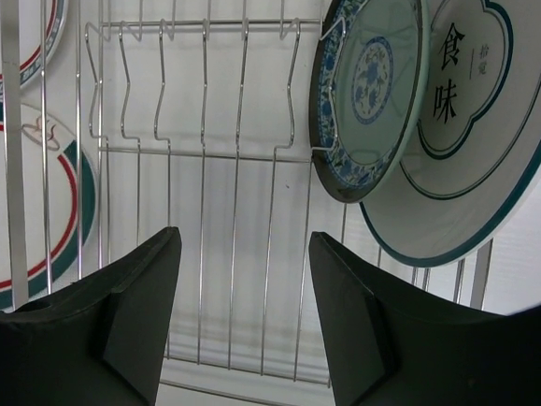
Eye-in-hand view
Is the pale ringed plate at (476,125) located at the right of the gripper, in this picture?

Yes.

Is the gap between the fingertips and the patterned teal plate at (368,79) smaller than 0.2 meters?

Yes.

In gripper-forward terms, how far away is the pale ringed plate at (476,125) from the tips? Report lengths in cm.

Approx. 4.8 centimeters.

